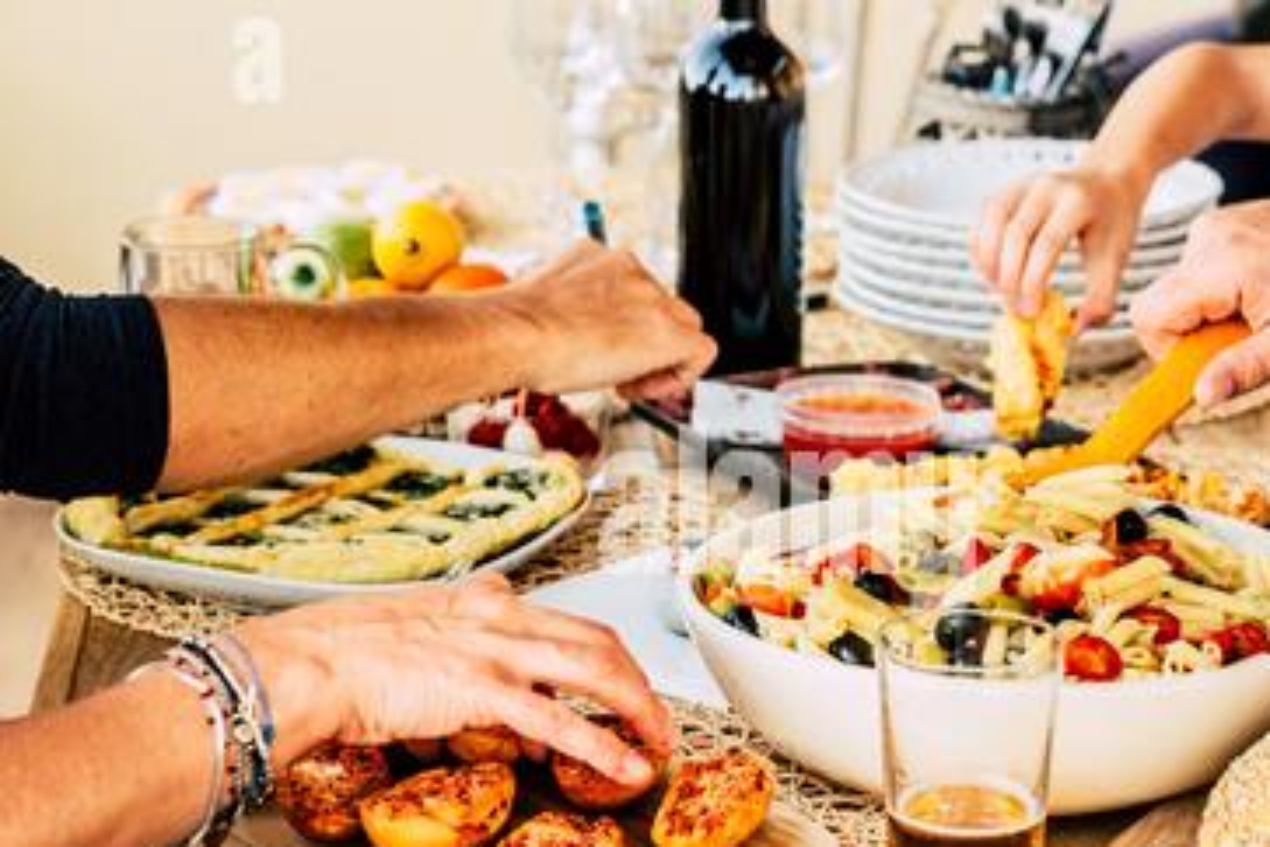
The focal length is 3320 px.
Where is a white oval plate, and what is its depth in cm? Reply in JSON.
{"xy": [309, 593], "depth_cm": 171.9}
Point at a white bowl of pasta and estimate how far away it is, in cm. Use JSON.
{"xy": [1093, 715], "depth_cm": 145.3}
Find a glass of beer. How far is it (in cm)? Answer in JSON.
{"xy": [967, 764], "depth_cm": 140.3}
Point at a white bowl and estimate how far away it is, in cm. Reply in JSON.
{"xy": [1086, 726], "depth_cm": 145.5}
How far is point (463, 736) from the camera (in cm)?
148.0
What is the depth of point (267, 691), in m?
1.42
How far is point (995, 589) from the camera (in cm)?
155.4
